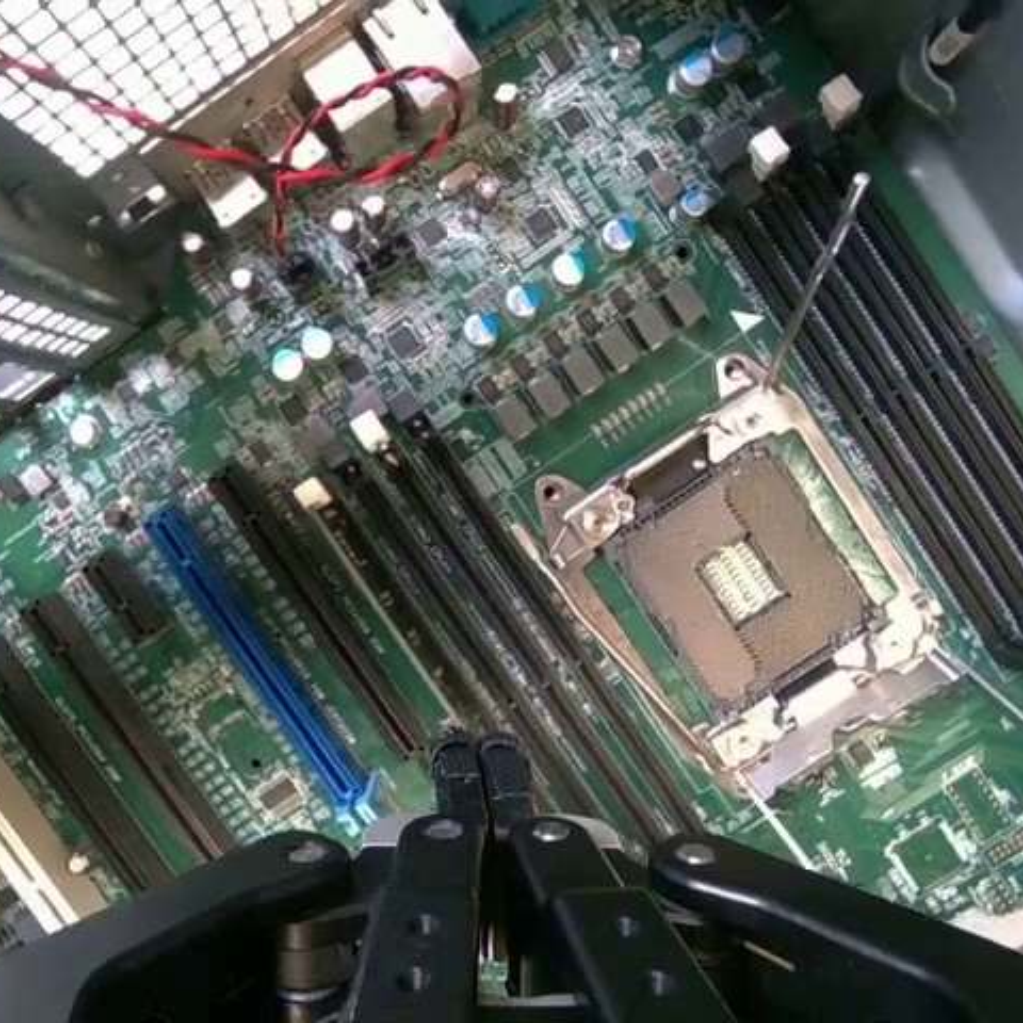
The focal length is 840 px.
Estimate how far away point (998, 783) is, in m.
0.222
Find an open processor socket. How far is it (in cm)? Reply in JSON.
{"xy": [736, 585], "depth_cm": 22.0}
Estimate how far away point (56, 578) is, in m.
0.227
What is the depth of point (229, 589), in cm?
22.0
